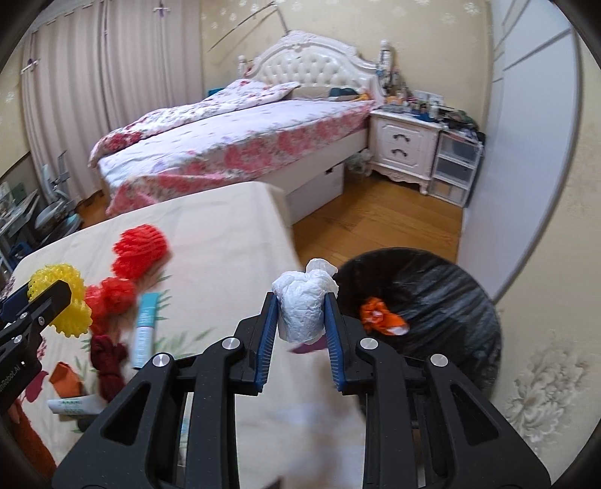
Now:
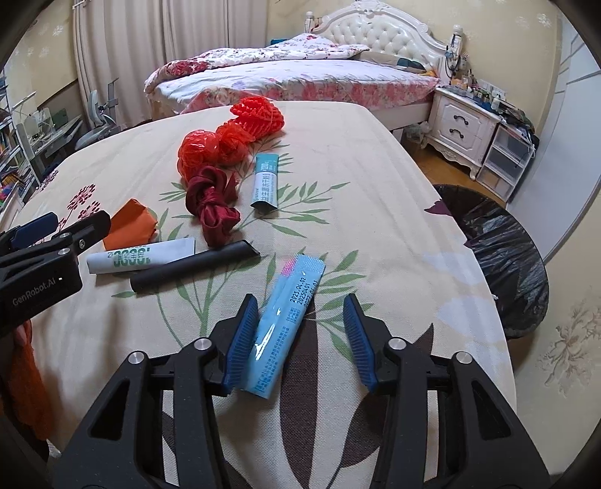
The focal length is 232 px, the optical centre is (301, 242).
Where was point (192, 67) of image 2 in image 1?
[127, 139]
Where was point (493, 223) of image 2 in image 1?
[429, 278]
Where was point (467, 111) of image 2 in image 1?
[406, 127]
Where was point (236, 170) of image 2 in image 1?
[127, 317]
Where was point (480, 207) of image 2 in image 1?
[413, 263]
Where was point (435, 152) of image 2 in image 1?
[381, 176]
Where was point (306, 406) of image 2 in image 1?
out of view
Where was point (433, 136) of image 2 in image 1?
[376, 161]
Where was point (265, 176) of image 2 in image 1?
[141, 333]
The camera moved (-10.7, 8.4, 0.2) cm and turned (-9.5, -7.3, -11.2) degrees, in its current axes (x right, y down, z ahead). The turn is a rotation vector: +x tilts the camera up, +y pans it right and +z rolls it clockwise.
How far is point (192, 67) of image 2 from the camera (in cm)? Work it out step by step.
Same point in image 1: (127, 139)
Lens distortion: too large to triangulate
Depth by eye ≈ 93.3 cm
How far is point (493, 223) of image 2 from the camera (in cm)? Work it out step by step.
Same point in image 1: (429, 278)
Lens distortion: too large to triangulate
Depth by eye ≈ 31.6 cm
